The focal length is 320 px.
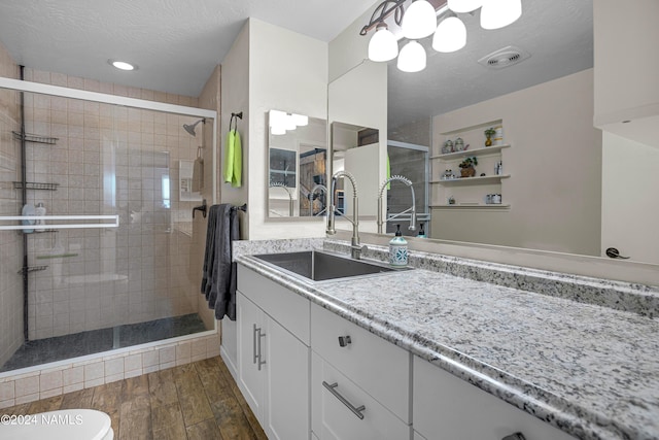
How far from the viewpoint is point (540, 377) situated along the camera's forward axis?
1.65ft

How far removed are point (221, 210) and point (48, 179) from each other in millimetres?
1436

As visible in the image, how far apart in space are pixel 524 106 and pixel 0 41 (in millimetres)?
3224

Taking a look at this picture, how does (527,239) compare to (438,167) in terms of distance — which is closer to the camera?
(527,239)

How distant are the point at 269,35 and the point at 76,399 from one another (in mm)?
2528

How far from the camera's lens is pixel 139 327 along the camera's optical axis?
2.53 meters

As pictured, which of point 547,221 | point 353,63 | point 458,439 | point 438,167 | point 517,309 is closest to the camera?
point 458,439

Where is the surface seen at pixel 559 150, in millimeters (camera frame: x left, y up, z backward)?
(-755, 226, -1039)

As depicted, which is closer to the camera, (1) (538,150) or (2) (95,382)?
(1) (538,150)

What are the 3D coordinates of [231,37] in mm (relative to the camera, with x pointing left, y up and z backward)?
(663, 1229, -2135)

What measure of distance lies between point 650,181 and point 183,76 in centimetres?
309

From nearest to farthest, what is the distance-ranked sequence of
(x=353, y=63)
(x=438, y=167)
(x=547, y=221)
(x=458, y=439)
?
(x=458, y=439), (x=547, y=221), (x=438, y=167), (x=353, y=63)

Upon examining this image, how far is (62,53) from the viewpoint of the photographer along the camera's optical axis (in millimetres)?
2330

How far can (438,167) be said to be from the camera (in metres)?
1.46

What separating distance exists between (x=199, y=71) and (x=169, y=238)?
1444mm

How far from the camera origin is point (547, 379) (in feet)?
1.63

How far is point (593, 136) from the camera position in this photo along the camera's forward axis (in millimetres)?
962

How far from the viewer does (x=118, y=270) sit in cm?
259

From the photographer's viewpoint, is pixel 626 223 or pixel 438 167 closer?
pixel 626 223

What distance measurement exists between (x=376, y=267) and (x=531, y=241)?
660 mm

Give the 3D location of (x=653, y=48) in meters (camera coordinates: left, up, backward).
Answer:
(-0.77, 0.41, -0.75)

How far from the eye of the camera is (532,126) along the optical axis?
1.11 metres

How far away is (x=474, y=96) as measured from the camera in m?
1.30
